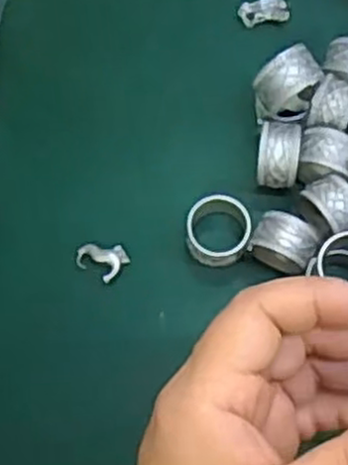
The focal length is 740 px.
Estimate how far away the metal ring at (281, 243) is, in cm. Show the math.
Endpoints: (255, 227), (313, 258)
True size: about 2.8 cm
Apparent size = sqrt((313 - 255)^2 + (258 - 227)^2) = 66 px
Distance = focal length * true size / apparent size = 740 * 2.8 / 66 = 31.4 cm
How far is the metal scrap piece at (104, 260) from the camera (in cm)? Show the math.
Endpoints: (75, 261), (130, 261)
True size: about 2.4 cm
Apparent size = 130 - 75 = 55 px
Distance = focal length * true size / apparent size = 740 * 2.4 / 55 = 32.3 cm
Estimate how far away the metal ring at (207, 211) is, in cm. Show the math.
Endpoints: (219, 193), (219, 267)
True size: about 3.2 cm
Apparent size = 267 - 193 = 74 px
Distance = focal length * true size / apparent size = 740 * 3.2 / 74 = 32.0 cm
